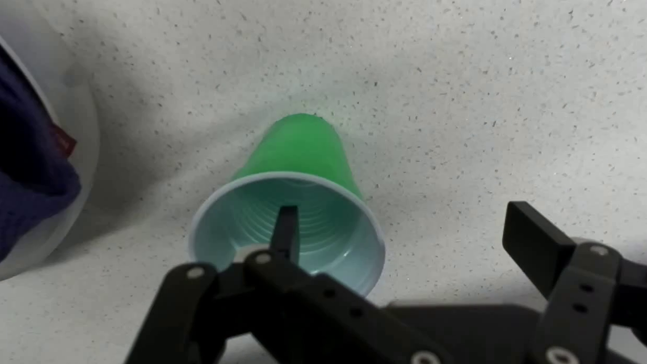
In this picture, how far from the camera is the dark blue cloth at pixel (22,195), in mm? Format: JSON
=> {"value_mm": 174}
Now find how far the dark blue cloth at pixel (22,195) is from the speckled white countertop at pixel (436,122). I need it in mm. Format: JSON
=> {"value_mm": 239}
Distance between the spot at (467,318) and the spot at (477,102) please
I need it in mm. Format: JSON
=> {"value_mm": 204}
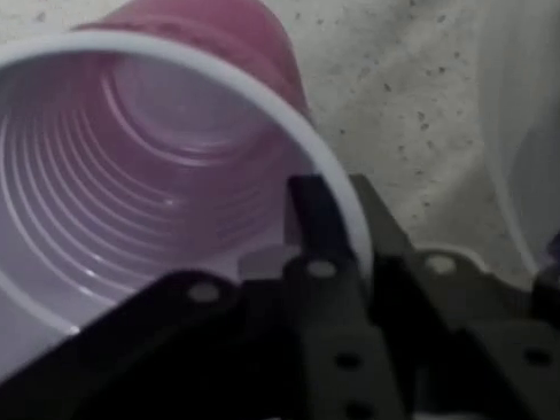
In this picture, how far from the camera is the bowl at pixel (535,36), in mm? Format: JSON
=> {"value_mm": 283}
Now find how far the bowl at pixel (535,36) is from the spot at (428,41). I need it in mm. Format: JSON
=> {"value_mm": 34}
Distance between the spot at (373,109) and the spot at (440,51) please
I need it in mm. Format: JSON
=> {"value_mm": 29}
